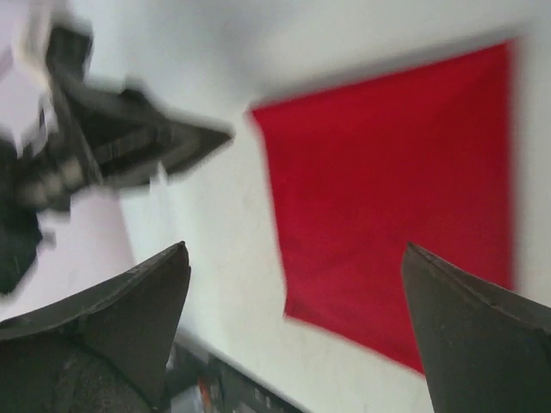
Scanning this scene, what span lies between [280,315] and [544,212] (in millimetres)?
309

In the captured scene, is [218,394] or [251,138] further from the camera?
[218,394]

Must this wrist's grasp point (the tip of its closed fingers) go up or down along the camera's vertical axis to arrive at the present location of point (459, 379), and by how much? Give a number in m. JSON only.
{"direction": "down", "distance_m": 0.028}

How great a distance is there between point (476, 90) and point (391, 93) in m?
0.058

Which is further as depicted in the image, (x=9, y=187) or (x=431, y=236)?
(x=9, y=187)

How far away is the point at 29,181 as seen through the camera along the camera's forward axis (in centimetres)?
32.4

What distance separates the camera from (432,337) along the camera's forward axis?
0.369 ft

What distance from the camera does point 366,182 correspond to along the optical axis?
0.288m

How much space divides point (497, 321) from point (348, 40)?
24.5cm

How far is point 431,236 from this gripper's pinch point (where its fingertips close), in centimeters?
14.7

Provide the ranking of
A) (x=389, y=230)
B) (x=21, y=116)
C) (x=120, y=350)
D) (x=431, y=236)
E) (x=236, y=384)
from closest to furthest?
1. (x=120, y=350)
2. (x=431, y=236)
3. (x=389, y=230)
4. (x=236, y=384)
5. (x=21, y=116)

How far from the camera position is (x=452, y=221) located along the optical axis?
0.240 meters

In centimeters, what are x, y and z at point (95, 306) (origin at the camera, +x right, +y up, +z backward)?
(-4.0, -2.3, -8.6)

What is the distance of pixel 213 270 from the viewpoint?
0.550 metres

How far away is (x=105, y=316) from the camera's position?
0.085 m

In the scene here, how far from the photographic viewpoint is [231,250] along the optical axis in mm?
491

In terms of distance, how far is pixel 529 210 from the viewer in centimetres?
20.4

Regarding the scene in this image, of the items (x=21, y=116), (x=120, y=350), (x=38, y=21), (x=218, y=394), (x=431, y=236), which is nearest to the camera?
(x=120, y=350)

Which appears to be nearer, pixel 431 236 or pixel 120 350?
pixel 120 350

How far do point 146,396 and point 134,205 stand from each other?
2.234 ft

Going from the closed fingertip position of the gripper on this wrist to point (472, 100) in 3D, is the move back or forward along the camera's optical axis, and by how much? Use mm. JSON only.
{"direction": "forward", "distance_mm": 62}

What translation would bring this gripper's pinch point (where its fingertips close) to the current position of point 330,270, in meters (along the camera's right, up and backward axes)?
(0.043, -0.043, -0.197)

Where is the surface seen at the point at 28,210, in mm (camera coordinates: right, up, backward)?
(-218, -3, -341)

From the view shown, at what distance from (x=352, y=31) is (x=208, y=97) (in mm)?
217

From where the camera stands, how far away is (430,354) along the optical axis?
0.373ft

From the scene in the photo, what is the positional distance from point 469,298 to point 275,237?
320 mm

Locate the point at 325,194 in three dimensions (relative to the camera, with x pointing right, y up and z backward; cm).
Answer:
(4.5, 1.1, -32.7)
